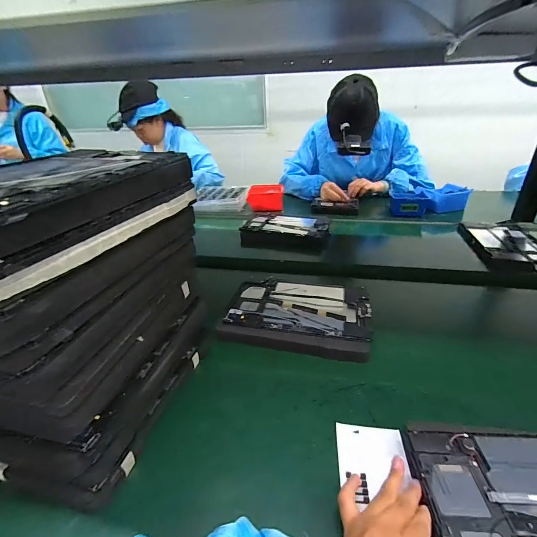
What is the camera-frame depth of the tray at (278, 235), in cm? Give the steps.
Opposite edges: (239, 228), (329, 235)
True span parallel to the image plane: about 26.1 cm
Span in pixels = sqrt((329 - 239)^2 + (235 - 228)^2) = 90 px
Focal length: about 300 px
Distance = focal length * true span / span in pixels = 300 * 26.1 / 90 = 87.0 cm
